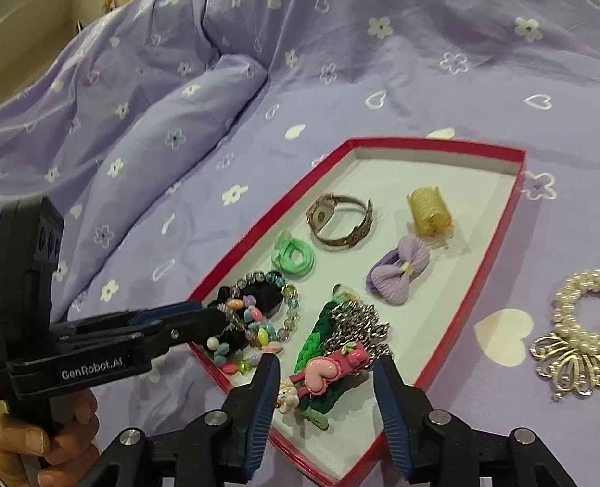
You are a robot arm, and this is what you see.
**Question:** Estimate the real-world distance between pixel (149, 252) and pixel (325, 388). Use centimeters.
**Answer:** Somewhere around 39.1 cm.

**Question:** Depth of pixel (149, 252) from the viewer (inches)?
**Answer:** It's 17.0 in away.

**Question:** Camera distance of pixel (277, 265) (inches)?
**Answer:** Depth: 10.2 in.

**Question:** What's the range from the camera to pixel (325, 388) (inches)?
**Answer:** Roughly 5.7 in.

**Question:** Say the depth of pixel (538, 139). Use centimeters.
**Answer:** Approximately 22.2 cm.

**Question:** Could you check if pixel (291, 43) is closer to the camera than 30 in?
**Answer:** Yes

